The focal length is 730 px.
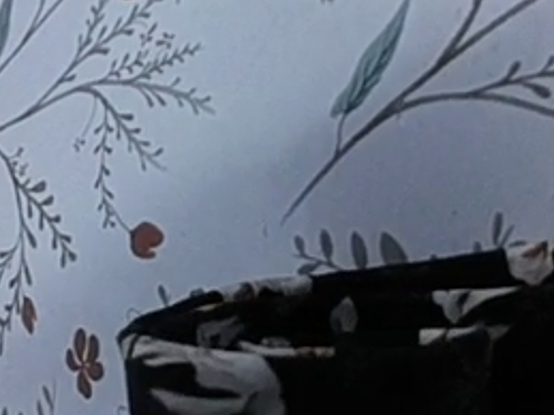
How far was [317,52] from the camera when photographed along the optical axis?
146 mm

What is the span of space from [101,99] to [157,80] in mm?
23

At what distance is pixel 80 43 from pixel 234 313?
0.115m

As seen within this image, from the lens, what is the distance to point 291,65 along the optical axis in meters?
0.150

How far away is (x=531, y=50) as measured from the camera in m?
0.116

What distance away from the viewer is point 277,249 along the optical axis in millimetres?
147

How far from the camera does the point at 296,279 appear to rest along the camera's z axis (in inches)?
5.20

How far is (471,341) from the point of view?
0.281 ft

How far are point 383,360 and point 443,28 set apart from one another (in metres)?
0.069

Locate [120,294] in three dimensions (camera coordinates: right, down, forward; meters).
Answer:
(-0.039, 0.022, 0.178)

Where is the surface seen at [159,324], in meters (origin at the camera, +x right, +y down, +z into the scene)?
(-0.019, 0.019, 0.114)

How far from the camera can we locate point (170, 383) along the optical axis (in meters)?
0.087

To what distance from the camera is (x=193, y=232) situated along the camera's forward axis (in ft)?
0.536

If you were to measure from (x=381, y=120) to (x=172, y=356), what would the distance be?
67 mm

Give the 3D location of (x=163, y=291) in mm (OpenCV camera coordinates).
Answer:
(-26, 20, 168)

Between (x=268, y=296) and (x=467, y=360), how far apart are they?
0.050 m

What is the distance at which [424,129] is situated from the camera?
0.421ft

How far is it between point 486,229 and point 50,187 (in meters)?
0.133
